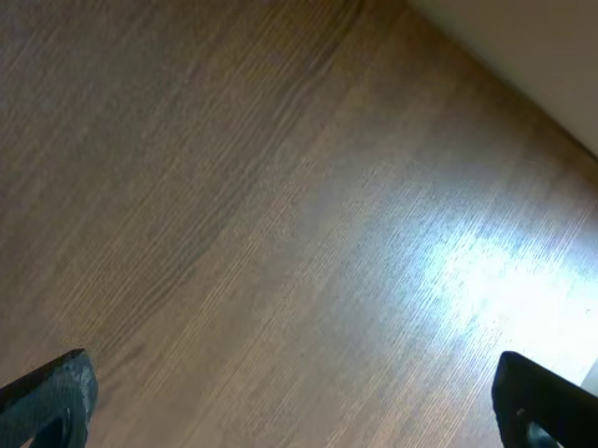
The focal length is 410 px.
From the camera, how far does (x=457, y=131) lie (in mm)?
368

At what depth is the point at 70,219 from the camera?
0.316 m

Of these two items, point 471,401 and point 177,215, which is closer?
point 177,215

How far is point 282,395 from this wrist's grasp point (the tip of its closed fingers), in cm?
28.1

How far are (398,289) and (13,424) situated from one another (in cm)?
32.9

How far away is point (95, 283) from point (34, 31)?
20.1 cm

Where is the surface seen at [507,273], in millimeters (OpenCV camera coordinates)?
(198, 47, 383)

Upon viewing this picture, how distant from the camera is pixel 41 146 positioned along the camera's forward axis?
0.310 m

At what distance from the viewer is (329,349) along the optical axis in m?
0.357

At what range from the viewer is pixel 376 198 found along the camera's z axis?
35.8 cm

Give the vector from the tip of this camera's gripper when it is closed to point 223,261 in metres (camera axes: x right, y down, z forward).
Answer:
(-0.062, -0.003, 0.243)

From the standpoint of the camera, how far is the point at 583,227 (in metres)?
0.395

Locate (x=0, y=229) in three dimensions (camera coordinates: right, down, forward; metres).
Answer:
(-0.231, 0.004, 0.308)

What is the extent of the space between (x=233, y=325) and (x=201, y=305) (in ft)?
0.105

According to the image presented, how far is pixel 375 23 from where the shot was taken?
13.83 inches

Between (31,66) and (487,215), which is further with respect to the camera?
(487,215)

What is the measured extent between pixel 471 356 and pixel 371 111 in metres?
0.246

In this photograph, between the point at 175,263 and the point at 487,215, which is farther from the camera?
the point at 487,215

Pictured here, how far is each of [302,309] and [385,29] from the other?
25.6cm

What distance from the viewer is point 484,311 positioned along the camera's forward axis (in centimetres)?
38.1

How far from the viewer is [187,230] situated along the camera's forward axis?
33.2 centimetres

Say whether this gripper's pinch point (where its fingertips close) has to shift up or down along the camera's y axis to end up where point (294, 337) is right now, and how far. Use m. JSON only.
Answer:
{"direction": "down", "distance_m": 0.064}

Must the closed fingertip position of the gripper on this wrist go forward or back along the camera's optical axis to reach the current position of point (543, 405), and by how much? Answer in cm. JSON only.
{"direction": "back", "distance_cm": 1.8}

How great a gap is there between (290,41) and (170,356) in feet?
0.927

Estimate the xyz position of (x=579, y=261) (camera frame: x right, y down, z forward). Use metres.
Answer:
(0.276, 0.037, 0.396)
